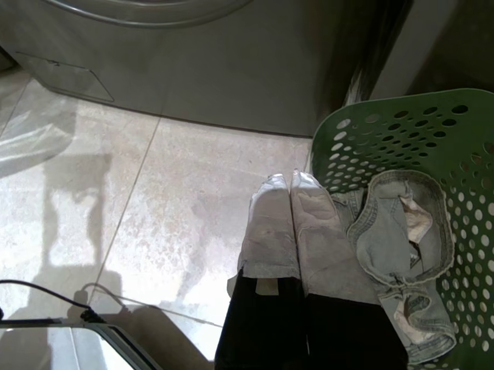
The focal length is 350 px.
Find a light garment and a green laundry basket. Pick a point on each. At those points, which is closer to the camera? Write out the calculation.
Light garment: pixel (393, 217), depth: about 61.1 cm
Green laundry basket: pixel (456, 135), depth: about 50.6 cm
Compare the depths: 50.6 < 61.1
Closer to the camera: green laundry basket
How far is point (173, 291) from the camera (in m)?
0.675
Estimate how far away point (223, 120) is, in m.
0.733
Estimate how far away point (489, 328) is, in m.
0.507
